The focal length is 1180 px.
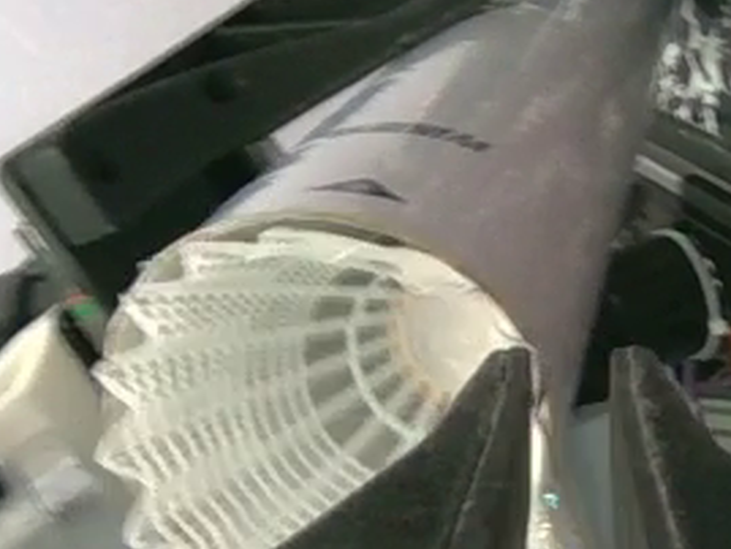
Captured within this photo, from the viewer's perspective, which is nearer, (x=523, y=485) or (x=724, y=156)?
(x=523, y=485)

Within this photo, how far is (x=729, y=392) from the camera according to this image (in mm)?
564

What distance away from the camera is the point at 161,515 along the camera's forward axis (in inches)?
7.25

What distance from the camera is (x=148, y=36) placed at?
0.746m

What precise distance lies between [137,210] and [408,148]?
0.083 metres

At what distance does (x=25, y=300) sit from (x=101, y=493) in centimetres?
10.3

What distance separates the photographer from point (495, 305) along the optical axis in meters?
0.162

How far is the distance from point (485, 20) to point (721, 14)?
0.821 ft

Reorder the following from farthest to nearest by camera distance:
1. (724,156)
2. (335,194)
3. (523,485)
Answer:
(724,156), (335,194), (523,485)

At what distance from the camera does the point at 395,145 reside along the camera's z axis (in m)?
0.190

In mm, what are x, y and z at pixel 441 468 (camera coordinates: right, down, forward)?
(7, 17, 102)

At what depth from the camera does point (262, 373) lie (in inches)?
7.27

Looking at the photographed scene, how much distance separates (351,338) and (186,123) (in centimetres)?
9.0

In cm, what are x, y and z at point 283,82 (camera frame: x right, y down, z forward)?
(-1.7, -4.3, 26.8)

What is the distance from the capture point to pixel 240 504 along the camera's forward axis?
0.612 ft

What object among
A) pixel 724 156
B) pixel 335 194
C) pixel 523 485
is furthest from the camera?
pixel 724 156

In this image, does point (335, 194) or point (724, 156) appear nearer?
point (335, 194)

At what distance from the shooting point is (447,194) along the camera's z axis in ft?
0.579

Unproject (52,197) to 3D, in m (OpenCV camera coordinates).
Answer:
(-0.061, -0.016, 0.248)

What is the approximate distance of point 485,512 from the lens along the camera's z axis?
0.094 meters

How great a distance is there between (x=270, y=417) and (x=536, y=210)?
53 mm

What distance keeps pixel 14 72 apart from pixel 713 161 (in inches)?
16.54
